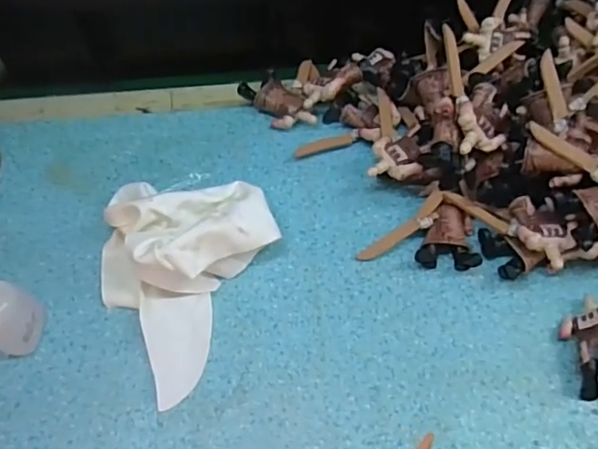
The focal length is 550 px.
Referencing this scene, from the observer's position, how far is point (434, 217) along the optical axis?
1.181 ft

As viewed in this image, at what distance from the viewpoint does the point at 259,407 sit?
31.7 cm

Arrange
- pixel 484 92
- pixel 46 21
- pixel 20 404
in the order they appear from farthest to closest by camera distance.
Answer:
pixel 46 21 → pixel 484 92 → pixel 20 404

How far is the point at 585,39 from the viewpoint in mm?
383

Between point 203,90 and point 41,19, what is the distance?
0.403 feet

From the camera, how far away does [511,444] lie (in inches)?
12.16

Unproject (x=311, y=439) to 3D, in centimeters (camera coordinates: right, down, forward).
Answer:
(0.7, 12.0, 30.9)

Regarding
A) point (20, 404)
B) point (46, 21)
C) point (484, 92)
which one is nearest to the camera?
point (20, 404)

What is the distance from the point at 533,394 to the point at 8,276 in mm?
332

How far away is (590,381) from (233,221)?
22.4 cm

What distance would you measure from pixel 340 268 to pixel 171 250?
109mm

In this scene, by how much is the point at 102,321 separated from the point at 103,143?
141mm

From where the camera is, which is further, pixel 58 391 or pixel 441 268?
pixel 441 268

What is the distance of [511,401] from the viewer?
320mm

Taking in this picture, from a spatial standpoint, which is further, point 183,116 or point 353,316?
point 183,116

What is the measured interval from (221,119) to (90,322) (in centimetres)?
17.5

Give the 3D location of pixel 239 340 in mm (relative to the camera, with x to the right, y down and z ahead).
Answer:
(-36, 70, 336)

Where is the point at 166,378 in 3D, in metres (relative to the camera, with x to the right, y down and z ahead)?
(-0.077, 0.090, 0.323)

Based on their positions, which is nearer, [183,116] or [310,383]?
[310,383]

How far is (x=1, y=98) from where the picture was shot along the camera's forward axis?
0.443 metres

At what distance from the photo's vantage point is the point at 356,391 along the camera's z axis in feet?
1.056

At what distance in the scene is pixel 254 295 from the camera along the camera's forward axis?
13.80 inches

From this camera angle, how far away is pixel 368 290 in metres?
0.353
